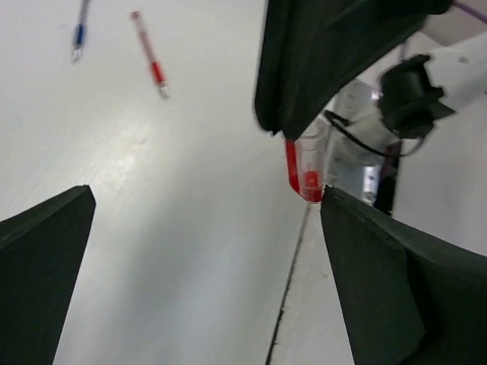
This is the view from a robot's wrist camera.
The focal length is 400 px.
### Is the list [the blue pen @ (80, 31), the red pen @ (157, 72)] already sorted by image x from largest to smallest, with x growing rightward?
no

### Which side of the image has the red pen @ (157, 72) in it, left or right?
left

